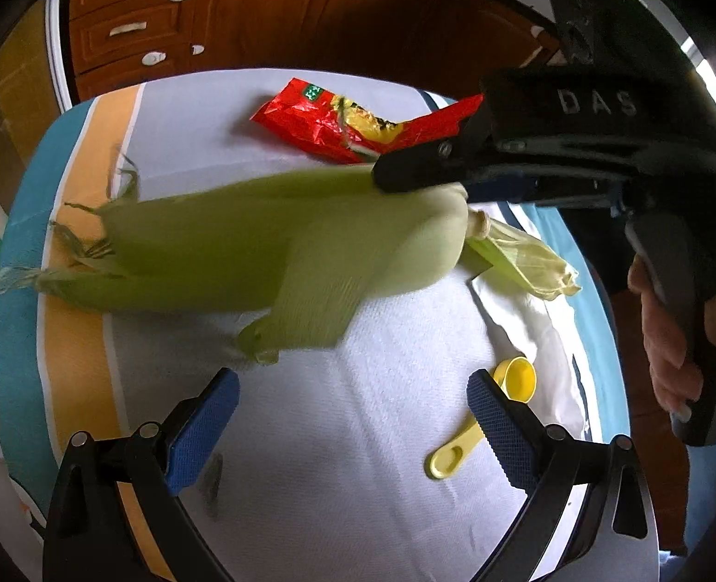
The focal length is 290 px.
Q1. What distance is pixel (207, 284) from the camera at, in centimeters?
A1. Pixel (207, 284) sits about 8.8 centimeters away.

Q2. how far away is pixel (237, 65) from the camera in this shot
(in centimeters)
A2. That's 67.4 centimeters.

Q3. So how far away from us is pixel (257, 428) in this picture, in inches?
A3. About 4.3 inches.

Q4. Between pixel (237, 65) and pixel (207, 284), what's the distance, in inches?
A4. About 40.6 inches.

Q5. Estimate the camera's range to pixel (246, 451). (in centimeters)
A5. Around 10.4 centimeters.

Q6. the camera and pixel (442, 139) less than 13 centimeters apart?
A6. yes

